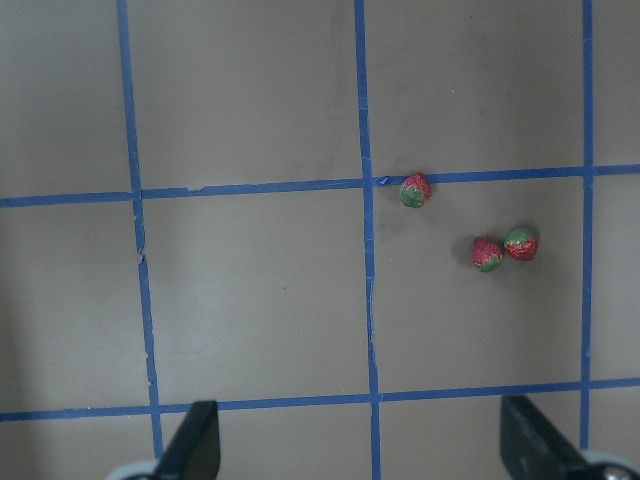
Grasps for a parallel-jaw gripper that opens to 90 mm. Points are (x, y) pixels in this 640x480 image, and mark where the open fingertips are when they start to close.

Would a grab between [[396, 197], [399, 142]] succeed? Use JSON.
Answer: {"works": false, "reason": "finger_hits_object"}

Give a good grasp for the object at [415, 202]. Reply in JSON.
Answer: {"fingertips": [[412, 163], [413, 217]]}

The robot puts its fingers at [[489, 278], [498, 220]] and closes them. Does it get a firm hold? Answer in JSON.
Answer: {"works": false, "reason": "slips"}

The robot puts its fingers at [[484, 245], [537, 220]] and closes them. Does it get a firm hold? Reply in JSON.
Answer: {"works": false, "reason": "blocked"}

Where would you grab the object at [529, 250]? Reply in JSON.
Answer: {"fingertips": [[513, 272], [520, 214]]}

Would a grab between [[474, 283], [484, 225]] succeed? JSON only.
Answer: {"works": true}

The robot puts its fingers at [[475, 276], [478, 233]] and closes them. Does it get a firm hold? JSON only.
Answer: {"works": true}

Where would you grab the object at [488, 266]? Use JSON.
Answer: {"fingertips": [[477, 275], [488, 234]]}

